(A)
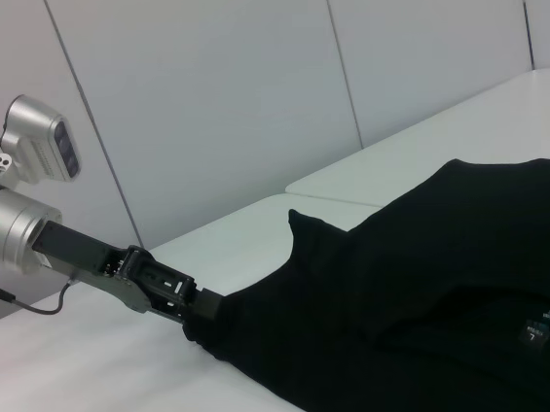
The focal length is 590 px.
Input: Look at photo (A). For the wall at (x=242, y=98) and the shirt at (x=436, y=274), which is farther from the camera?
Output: the wall
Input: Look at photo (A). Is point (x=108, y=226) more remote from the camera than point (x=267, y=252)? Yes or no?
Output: yes
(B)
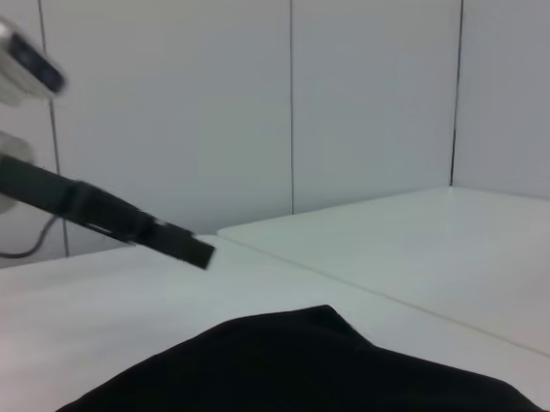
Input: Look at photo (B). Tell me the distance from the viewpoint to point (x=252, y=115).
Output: 99.3cm
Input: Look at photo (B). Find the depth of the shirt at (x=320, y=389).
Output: 43.7cm
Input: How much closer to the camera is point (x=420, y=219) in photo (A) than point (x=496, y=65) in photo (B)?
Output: 53.6cm
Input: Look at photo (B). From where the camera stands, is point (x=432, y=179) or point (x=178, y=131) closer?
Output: point (x=178, y=131)
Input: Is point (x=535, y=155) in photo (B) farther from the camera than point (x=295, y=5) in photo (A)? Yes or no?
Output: yes
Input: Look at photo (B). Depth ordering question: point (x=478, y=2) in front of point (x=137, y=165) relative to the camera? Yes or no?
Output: no
